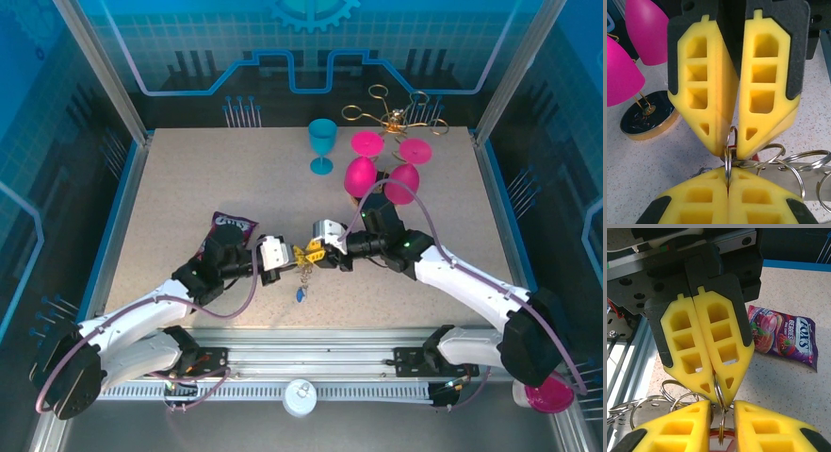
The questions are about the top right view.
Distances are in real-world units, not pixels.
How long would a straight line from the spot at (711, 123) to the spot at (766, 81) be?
0.033 m.

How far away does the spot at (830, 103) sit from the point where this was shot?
0.334 m.

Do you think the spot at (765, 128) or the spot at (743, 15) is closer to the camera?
The spot at (765, 128).

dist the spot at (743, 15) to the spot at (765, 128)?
0.065 m.

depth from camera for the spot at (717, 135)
0.087 m.

